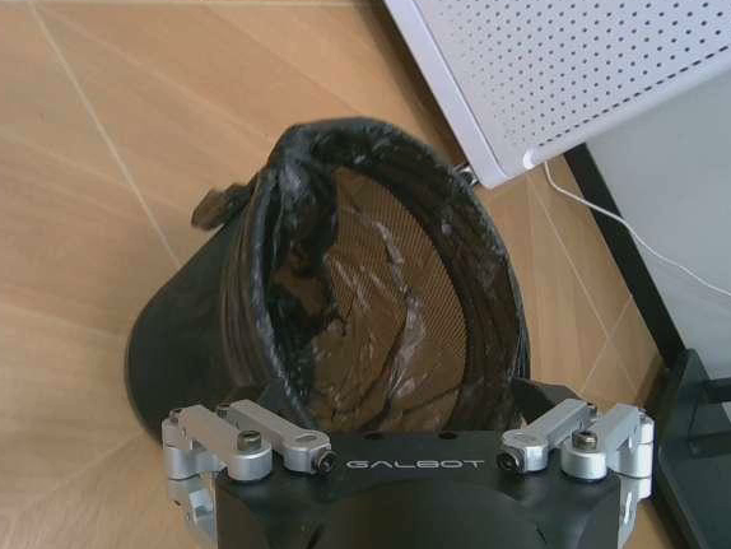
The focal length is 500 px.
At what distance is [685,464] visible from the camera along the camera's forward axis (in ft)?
3.192

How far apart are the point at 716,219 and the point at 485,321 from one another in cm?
98.4

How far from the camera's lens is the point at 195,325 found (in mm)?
350

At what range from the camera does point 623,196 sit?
1.200 metres

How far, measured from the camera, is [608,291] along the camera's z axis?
118.9cm

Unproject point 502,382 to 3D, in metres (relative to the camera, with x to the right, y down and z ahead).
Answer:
(0.103, 0.082, 0.379)

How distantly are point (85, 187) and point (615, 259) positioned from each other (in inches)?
46.68

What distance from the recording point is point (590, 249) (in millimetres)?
1188

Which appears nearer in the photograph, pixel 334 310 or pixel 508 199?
pixel 334 310

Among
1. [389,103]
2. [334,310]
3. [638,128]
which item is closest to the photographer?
[334,310]

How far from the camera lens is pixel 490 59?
28.81 inches

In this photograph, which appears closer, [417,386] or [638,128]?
[417,386]

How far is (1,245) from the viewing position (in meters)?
0.414

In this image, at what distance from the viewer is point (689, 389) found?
1.101 m

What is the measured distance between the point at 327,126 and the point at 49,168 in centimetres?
30.2

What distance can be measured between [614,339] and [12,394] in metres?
1.121

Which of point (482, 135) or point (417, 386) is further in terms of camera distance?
point (482, 135)

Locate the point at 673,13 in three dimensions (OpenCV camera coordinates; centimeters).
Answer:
(36.5, -31.0, 58.5)

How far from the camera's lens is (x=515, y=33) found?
69.8 cm

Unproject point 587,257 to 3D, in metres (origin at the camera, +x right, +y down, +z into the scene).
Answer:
(0.520, -0.039, 1.168)

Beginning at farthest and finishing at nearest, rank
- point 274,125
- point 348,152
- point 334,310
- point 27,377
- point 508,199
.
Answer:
point 508,199 → point 274,125 → point 334,310 → point 27,377 → point 348,152

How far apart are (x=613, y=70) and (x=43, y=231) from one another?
675 millimetres

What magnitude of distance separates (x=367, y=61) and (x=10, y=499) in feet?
2.394
